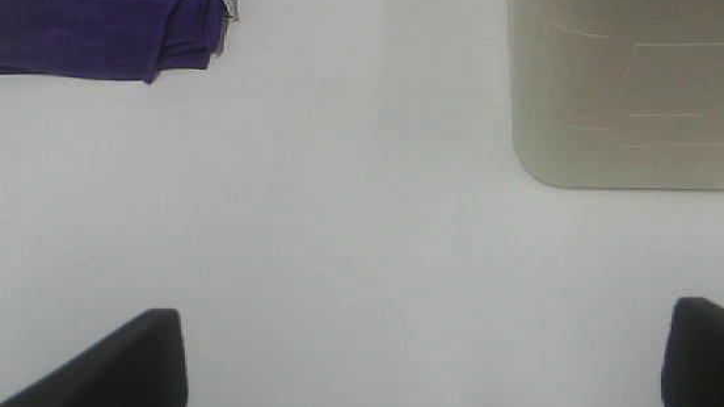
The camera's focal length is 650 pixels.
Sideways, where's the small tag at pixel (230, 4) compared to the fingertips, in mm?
130mm to the left
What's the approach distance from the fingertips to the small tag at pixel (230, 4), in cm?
39.5cm
